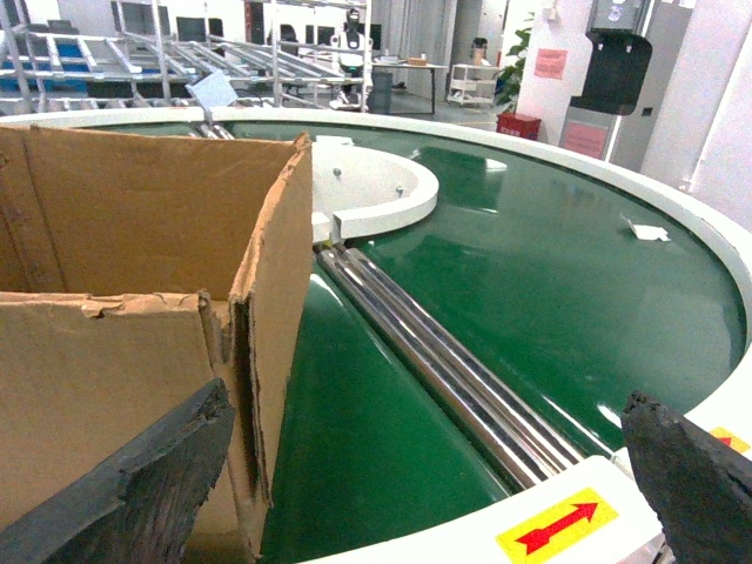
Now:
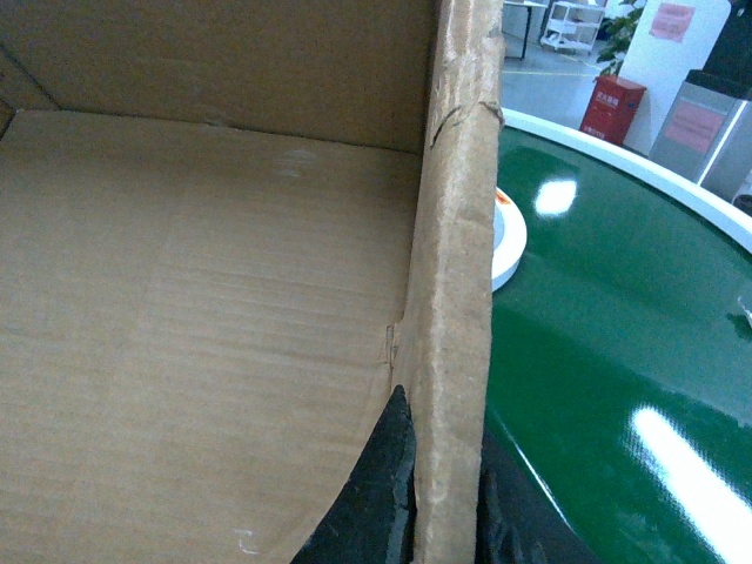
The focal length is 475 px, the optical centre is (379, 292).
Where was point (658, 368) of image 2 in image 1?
[563, 262]
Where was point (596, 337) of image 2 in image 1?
[509, 249]
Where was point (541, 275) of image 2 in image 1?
[457, 217]
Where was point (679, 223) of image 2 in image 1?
[572, 182]
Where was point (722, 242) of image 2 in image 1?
[608, 191]
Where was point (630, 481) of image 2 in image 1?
[546, 324]
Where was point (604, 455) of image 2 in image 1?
[523, 312]
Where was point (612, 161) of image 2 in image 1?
[512, 149]
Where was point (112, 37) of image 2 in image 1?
out of view
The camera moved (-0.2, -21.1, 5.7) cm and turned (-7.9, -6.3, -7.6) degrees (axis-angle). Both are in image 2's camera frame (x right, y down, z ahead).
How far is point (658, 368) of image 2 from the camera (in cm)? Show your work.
In image 1: (563, 262)
Lens distortion: small
Corrected for the turn = (563, 262) rotated by (7.9, 6.3, 7.6) degrees = (636, 222)
Shift in y = 222 − 368 = -146 px
Pixels from centre = 222 − 292 = -70 px
Depth = (focal length × move down − pixels from centre × move ahead) ÷ shift = (475 × (-21.1) − (-70) × 5.7) ÷ (-146) = (-10022.5 − (-399)) ÷ (-146) = -9623.5 ÷ (-146) = 65.9 cm
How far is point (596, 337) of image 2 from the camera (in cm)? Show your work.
In image 1: (509, 249)
Lens distortion: small
Corrected for the turn = (509, 249) rotated by (7.9, 6.3, 7.6) degrees = (580, 201)
Shift in y = 201 − 337 = -136 px
Pixels from centre = 201 − 292 = -91 px
Depth = (focal length × move down − pixels from centre × move ahead) ÷ shift = (475 × (-21.1) − (-91) × 5.7) ÷ (-136) = (-10022.5 − (-518.7)) ÷ (-136) = -9503.8 ÷ (-136) = 69.9 cm
